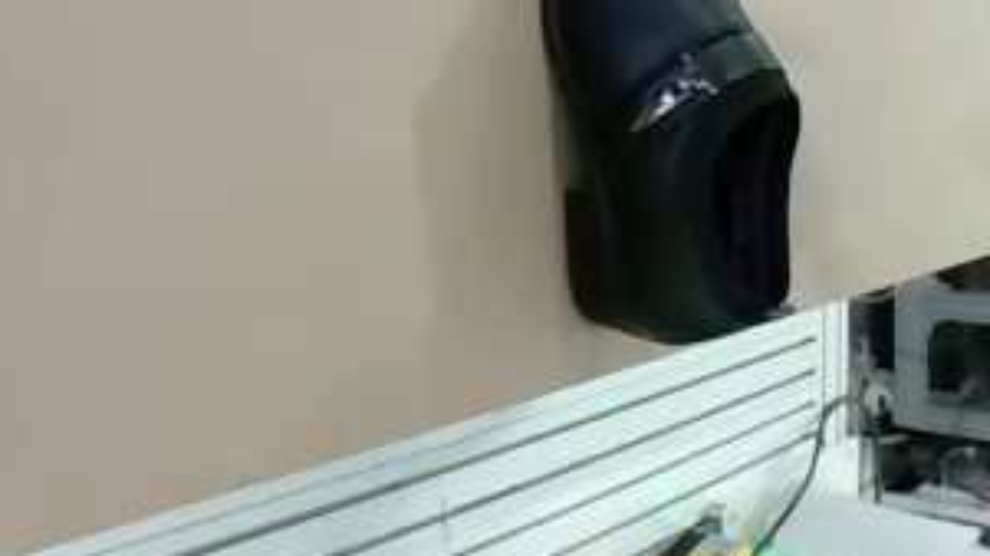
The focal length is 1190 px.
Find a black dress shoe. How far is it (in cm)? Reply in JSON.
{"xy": [679, 100], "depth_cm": 51.2}
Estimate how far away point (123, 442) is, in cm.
42.4
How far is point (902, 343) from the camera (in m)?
2.775
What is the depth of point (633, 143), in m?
0.526
